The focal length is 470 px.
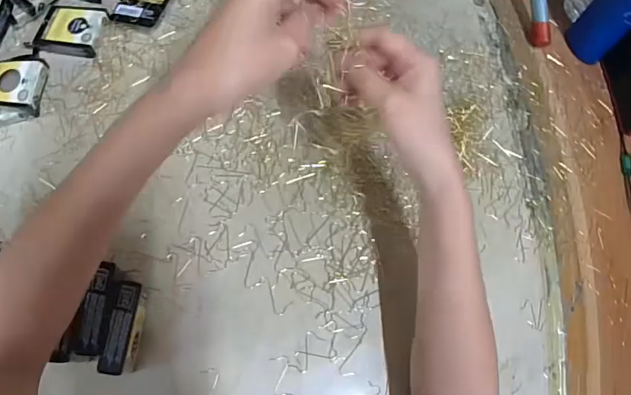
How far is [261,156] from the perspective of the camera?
431 millimetres

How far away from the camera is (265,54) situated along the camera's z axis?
10.36 inches

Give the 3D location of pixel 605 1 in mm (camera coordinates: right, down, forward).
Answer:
(393, -242, 485)

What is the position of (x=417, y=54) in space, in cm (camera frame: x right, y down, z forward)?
(7.7, -10.1, 32.2)

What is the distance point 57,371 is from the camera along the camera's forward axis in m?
0.336

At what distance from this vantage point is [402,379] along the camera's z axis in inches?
15.41

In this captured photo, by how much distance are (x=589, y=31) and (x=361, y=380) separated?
20.61 inches

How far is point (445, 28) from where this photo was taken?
0.525 meters

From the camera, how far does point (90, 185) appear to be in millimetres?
232

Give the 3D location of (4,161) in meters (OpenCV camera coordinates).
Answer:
(-0.302, -0.033, 0.381)

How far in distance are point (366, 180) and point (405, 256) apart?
81 mm

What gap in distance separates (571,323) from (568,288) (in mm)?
38

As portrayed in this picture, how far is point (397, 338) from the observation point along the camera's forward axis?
399 mm

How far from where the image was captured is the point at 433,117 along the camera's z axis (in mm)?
323

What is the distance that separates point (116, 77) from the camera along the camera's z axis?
43.1 centimetres
